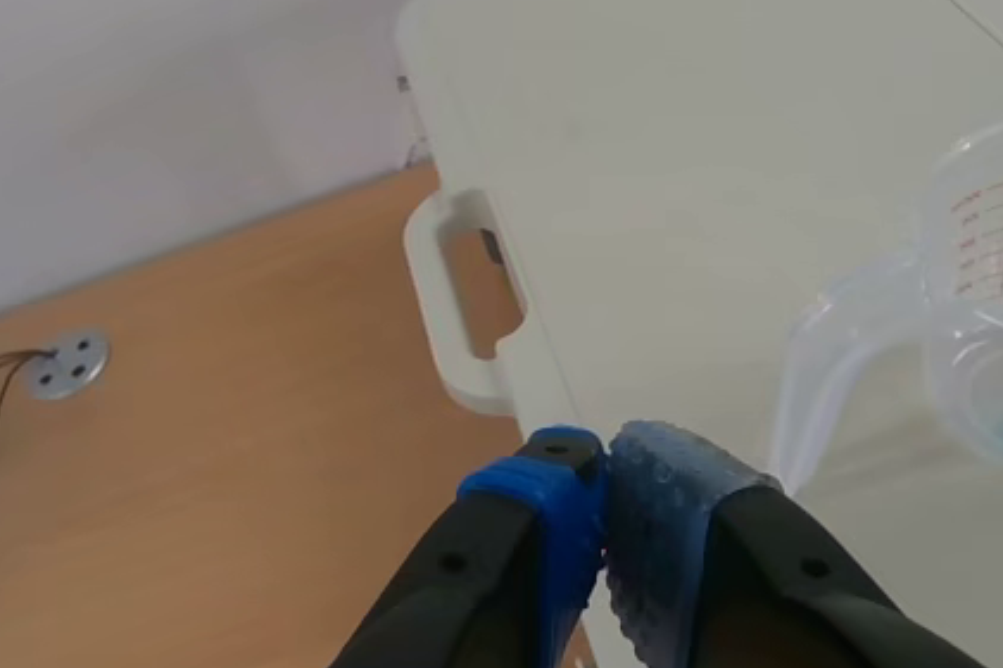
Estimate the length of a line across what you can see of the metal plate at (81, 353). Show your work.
Real size ≈ 7.1 cm
Edge pixels: (38, 396), (100, 334)
Size in the image = √((100 - 38)² + (396 - 334)²) = 88 px
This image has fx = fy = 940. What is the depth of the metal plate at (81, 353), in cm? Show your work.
Distance = focal length × real size / size in the image = 940 × 7.1 / 88 = 75.8 cm
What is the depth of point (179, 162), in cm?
78.0
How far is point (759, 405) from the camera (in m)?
0.347
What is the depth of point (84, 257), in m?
0.823
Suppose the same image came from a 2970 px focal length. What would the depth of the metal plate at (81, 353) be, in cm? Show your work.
Distance = focal length × real size / size in the image = 2970 × 7.1 / 88 = 239.6 cm
